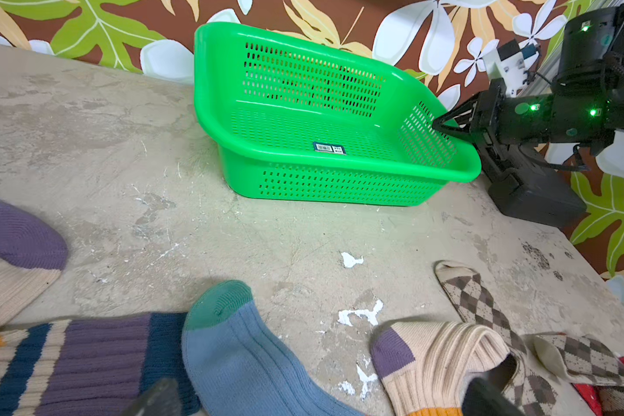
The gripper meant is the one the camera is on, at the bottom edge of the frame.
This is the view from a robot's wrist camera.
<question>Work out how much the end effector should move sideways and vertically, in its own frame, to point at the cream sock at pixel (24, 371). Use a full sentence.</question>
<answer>To center the cream sock at pixel (24, 371) on the tool axis, the gripper moves 19.4 cm left and 7.3 cm down.</answer>
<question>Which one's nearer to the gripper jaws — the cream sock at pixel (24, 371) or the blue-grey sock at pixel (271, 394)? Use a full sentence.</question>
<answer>Considering the cream sock at pixel (24, 371) and the blue-grey sock at pixel (271, 394), the one nearest the gripper tips turns out to be the blue-grey sock.</answer>
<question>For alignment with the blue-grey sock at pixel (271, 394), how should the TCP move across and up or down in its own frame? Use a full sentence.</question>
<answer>The alignment correction needed for the blue-grey sock at pixel (271, 394) in the end effector's frame is 4.0 cm left and 11.8 cm down.</answer>
